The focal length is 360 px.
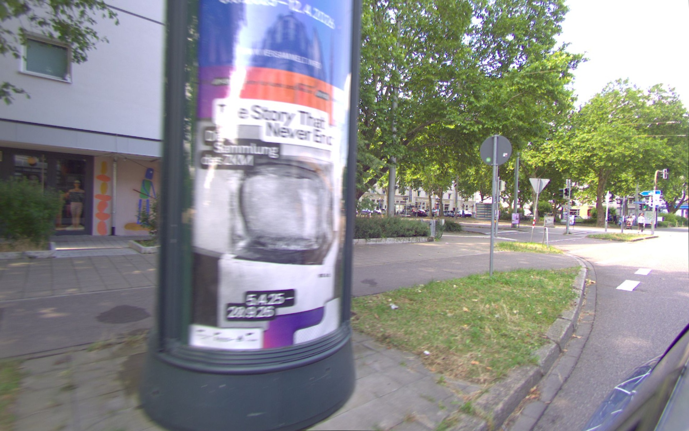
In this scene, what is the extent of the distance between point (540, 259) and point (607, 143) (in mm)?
39570

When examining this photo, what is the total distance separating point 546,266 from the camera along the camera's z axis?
9352mm

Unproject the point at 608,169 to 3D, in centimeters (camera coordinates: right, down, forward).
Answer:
(3794, -570, 5025)

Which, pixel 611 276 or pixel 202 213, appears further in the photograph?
pixel 611 276

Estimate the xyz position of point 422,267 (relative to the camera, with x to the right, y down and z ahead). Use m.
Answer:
(1.87, 1.22, 8.11)

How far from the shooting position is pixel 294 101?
2309 mm

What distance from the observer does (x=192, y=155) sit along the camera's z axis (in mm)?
2260

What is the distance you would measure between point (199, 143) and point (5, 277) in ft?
17.2

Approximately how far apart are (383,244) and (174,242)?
10.5 m

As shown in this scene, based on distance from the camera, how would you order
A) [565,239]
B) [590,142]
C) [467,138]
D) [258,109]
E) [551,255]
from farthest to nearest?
[590,142]
[467,138]
[565,239]
[551,255]
[258,109]

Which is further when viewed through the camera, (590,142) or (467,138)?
(590,142)

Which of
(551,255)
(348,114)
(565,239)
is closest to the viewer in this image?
(348,114)

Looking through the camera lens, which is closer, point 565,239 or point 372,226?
point 372,226

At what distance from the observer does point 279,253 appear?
8915 mm

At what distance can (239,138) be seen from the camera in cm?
223

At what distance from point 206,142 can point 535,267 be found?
847cm

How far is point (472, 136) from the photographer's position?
28765mm

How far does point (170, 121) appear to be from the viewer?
89.2 inches

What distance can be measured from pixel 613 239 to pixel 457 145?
1414 cm

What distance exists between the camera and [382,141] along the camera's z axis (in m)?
19.8

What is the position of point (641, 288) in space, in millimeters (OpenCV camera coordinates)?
(5965, 1469, 7049)

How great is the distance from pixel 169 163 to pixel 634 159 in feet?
164

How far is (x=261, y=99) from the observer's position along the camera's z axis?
7.33 ft
